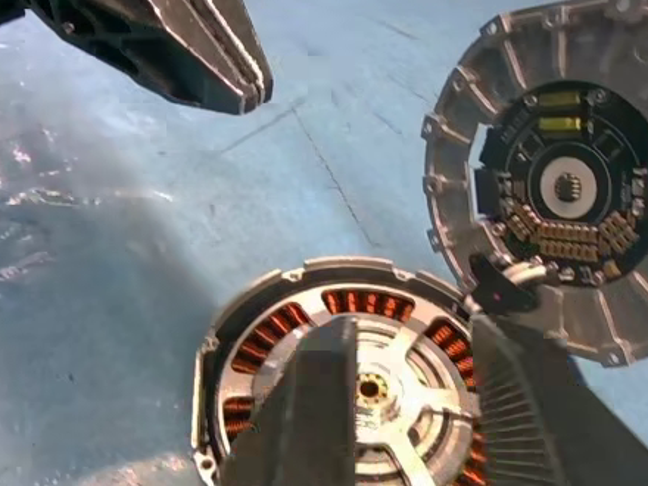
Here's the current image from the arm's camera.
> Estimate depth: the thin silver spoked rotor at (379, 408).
Roughly 15.6 centimetres.
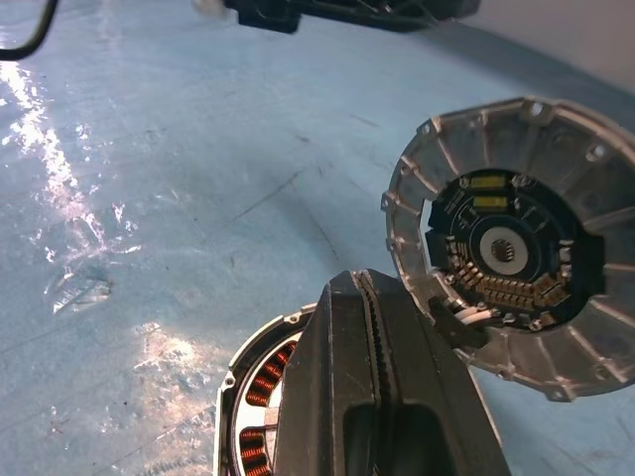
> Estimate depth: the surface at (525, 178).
Roughly 10.4 centimetres.
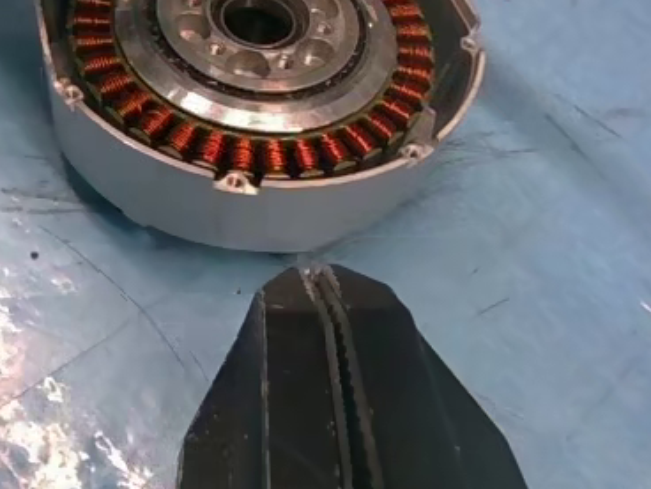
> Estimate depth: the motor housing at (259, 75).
Roughly 14.1 centimetres.
